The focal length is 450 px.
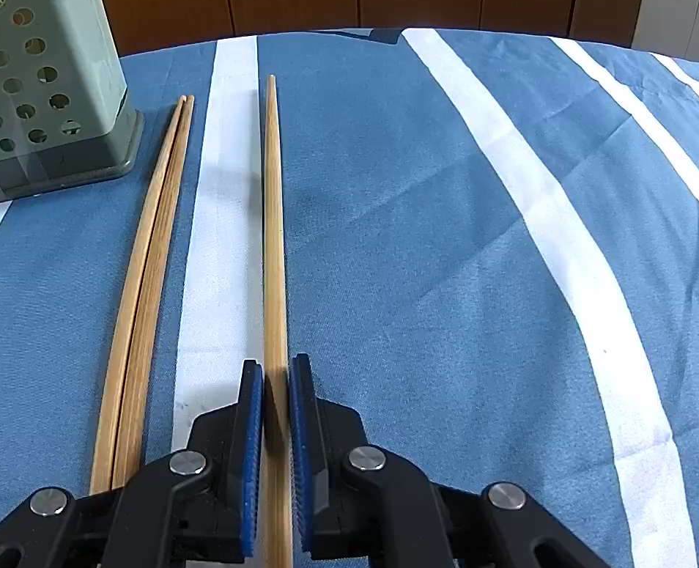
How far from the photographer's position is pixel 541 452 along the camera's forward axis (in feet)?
0.384

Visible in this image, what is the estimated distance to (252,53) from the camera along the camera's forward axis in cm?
26.3

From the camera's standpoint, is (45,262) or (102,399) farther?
(45,262)

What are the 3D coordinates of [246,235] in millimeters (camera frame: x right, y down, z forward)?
(-38, -18, 165)

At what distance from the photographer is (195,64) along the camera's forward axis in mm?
255

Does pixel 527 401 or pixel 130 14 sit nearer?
pixel 527 401

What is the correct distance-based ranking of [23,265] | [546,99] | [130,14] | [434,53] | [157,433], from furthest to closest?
[130,14]
[434,53]
[546,99]
[23,265]
[157,433]

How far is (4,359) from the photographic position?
0.126 metres

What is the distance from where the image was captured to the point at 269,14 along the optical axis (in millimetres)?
1126

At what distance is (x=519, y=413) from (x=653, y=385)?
0.056 meters

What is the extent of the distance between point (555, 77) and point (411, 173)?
0.532ft

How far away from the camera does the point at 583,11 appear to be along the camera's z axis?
4.140ft

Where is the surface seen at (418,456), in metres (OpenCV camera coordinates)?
(0.020, 0.047, 0.117)

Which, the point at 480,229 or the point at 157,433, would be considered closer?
the point at 157,433

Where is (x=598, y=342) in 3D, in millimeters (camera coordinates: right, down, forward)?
(87, 21, 139)

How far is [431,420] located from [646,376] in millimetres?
81

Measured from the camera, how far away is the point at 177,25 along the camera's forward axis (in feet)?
3.538

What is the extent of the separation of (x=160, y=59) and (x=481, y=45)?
0.741 feet

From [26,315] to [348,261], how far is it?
0.123 metres

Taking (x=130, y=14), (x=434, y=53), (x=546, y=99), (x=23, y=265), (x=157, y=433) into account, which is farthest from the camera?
(x=130, y=14)

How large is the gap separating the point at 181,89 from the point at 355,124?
4.35 inches

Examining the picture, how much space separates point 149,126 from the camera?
0.694ft

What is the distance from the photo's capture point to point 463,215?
0.175 metres
